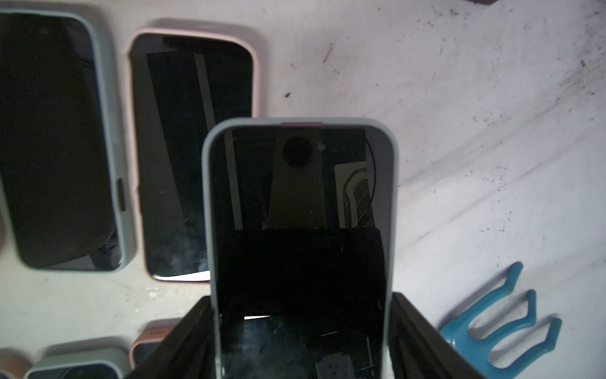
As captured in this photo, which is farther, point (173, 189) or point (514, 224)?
point (514, 224)

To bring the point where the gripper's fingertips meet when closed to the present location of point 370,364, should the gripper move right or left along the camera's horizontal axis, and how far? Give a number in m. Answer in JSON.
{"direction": "right", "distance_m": 0.028}

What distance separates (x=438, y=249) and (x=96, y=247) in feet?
0.82

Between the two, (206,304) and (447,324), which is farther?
(447,324)

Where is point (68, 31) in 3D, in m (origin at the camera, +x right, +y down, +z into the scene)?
(-0.133, -0.082, 0.122)

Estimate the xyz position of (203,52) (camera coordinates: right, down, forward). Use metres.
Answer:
(-0.058, -0.075, 0.128)

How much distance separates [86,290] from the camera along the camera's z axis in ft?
0.52

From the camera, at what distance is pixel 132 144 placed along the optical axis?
0.449 ft

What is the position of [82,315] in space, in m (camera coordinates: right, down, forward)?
(-0.166, 0.092, 0.162)

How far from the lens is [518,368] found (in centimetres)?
17.7

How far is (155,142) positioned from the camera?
137mm

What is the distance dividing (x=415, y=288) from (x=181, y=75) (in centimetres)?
22.0

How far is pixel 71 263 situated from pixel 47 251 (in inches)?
0.63

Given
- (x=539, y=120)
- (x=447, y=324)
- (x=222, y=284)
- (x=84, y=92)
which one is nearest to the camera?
(x=222, y=284)

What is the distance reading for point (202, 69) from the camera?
0.428 ft

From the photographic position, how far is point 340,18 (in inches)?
5.24

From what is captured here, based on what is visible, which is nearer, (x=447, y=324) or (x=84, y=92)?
(x=84, y=92)

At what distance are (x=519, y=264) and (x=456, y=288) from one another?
52 mm

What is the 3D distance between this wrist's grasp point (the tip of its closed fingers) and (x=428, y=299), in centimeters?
13.5

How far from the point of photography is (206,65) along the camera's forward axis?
0.13 m

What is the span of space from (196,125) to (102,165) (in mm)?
65

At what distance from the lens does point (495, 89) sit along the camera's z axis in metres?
0.15

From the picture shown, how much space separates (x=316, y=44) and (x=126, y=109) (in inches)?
4.99

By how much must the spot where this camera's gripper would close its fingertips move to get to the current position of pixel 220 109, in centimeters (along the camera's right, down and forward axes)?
(-5.1, -9.6, 4.0)

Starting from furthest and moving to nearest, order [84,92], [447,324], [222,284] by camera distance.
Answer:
1. [447,324]
2. [84,92]
3. [222,284]

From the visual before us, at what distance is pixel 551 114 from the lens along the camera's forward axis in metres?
0.15

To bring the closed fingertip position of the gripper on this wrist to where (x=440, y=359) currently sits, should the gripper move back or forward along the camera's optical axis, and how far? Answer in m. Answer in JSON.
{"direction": "back", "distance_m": 0.037}
